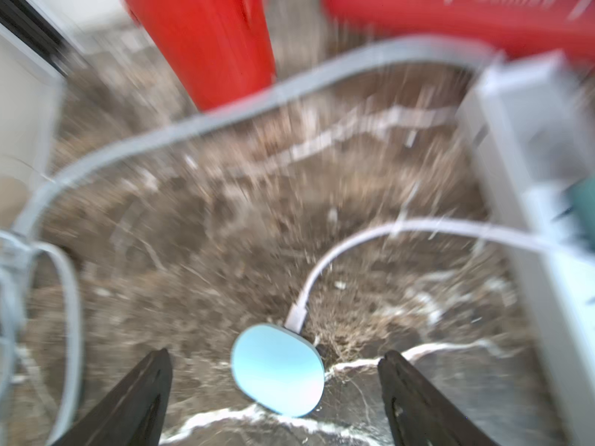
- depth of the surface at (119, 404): 2.5 inches
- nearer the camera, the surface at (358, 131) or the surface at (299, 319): the surface at (299, 319)
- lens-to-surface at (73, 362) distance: 7.3 inches
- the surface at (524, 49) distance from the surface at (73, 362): 15.9 inches
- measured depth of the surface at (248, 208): 8.1 inches
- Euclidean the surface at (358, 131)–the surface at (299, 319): 5.8 inches
